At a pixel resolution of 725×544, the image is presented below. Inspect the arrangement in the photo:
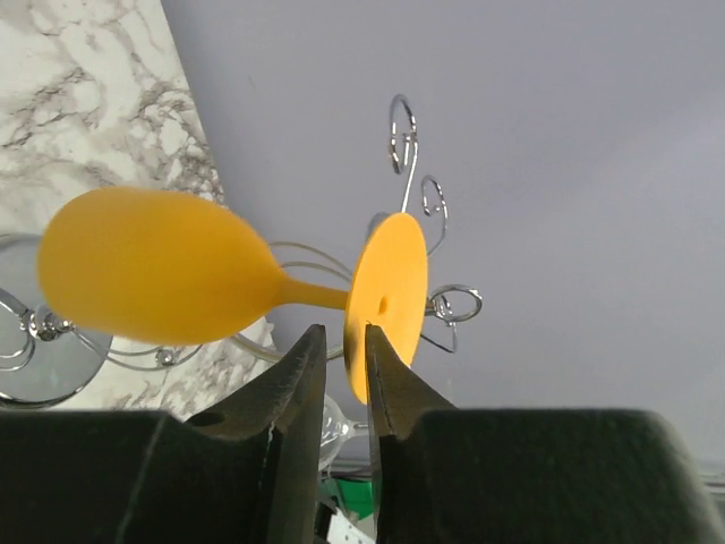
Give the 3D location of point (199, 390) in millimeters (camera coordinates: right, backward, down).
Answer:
(-220, -585, 149)

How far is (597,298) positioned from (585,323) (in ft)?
0.158

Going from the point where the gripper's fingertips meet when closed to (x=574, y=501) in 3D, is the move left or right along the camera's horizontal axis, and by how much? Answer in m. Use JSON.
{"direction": "right", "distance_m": 0.021}

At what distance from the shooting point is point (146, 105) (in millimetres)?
520

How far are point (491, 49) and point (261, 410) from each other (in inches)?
22.62

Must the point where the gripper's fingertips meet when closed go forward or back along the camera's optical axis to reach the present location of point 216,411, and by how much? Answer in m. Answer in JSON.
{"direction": "back", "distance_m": 0.072}

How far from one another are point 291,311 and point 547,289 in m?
0.437

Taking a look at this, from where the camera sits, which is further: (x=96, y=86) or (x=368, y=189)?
(x=368, y=189)

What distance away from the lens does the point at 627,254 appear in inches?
24.53

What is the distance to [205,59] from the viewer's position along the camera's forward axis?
611 millimetres

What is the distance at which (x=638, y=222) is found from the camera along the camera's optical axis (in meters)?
0.597

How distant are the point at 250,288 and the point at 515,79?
0.497 metres

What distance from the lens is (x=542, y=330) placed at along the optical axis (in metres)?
0.719

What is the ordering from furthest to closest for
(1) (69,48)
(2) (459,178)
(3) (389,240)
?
1. (2) (459,178)
2. (1) (69,48)
3. (3) (389,240)

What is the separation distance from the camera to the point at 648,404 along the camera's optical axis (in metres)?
0.746

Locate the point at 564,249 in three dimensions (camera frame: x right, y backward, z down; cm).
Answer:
(28.8, -64.1, -4.0)

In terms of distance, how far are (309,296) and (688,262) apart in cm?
63.7

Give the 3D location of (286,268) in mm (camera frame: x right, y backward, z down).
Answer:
(-137, -761, -16)

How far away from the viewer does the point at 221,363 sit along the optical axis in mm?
637

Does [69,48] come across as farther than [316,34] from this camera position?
No

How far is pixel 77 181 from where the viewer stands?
425 mm

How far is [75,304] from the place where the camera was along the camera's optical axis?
0.186 m

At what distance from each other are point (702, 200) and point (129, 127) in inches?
27.75

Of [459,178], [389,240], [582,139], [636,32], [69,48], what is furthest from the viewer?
[459,178]

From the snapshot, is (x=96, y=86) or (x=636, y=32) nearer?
(x=96, y=86)

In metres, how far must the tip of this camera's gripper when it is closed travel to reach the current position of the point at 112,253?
0.106

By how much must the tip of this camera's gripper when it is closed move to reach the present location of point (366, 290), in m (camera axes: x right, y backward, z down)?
(0.007, -0.012, -0.014)
